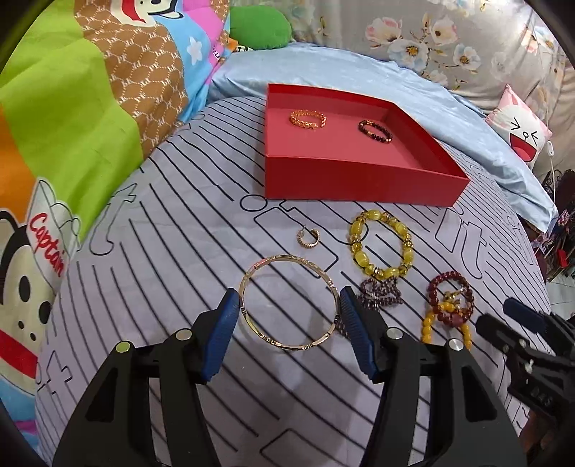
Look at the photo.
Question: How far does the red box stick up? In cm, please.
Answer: Roughly 5.1 cm

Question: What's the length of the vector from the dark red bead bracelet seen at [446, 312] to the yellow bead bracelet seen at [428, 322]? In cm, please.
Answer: Roughly 3.0 cm

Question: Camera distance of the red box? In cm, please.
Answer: Roughly 17.2 cm

